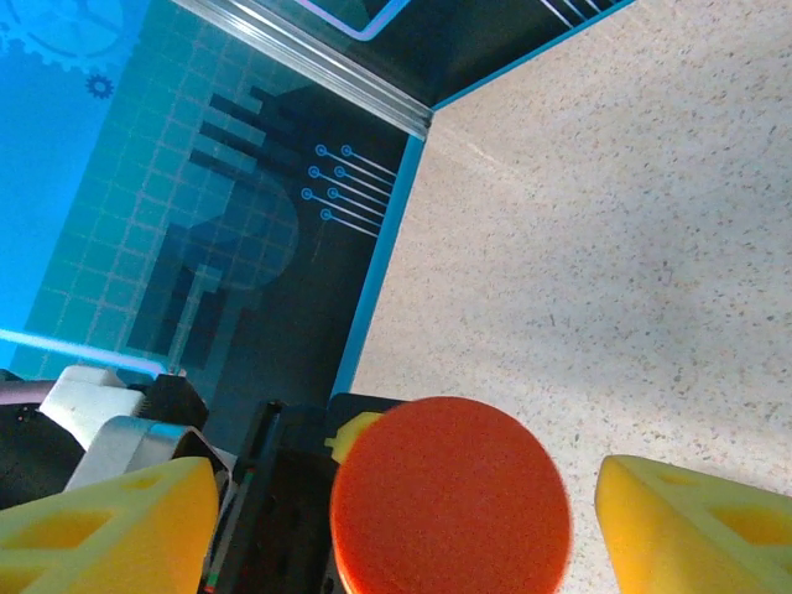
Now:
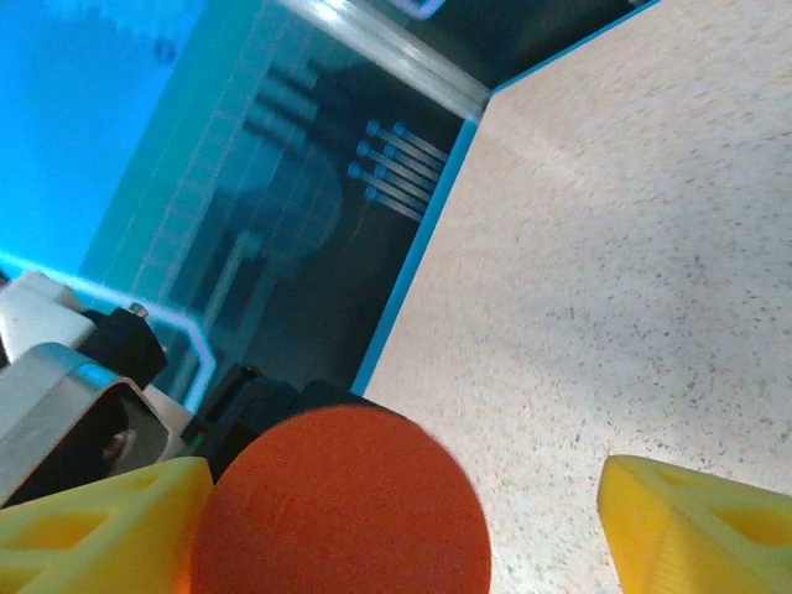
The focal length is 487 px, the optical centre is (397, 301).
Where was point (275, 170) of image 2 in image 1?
[227, 200]
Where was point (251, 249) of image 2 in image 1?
[211, 283]
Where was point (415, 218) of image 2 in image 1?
[372, 235]
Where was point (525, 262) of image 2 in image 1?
[496, 274]
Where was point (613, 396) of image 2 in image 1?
[605, 395]
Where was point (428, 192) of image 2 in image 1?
[381, 209]
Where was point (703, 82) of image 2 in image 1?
[645, 101]
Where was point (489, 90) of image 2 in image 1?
[429, 108]
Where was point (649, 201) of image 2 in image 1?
[611, 211]
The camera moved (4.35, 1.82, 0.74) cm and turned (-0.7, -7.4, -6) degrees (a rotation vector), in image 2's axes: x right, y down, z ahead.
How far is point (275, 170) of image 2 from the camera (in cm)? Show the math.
In image 1: (227, 200)
Lens distortion: small
With the camera's turn undone = (227, 200) rotated by (0.7, 7.4, 6) degrees = (306, 184)
Shift in x = 306 - 275 = 31 px
Pixels from centre = 306 - 397 = -91 px
Depth = (focal length × move right - pixels from centre × move ahead) / shift = (487 × 4.35 - (-91) × 0.74) / 31 = (2118.45 - (-67.34)) / 31 = 2185.79 / 31 = 70.5 cm
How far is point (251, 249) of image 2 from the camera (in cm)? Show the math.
In image 1: (211, 283)
Lens distortion: small
With the camera's turn undone = (211, 283) rotated by (0.7, 7.4, 6) degrees = (283, 262)
Shift in x = 283 - 251 = 32 px
Pixels from centre = 283 - 397 = -114 px
Depth = (focal length × move right - pixels from centre × move ahead) / shift = (487 × 4.35 - (-114) × 0.74) / 32 = (2118.45 - (-84.36)) / 32 = 2202.81 / 32 = 68.8 cm
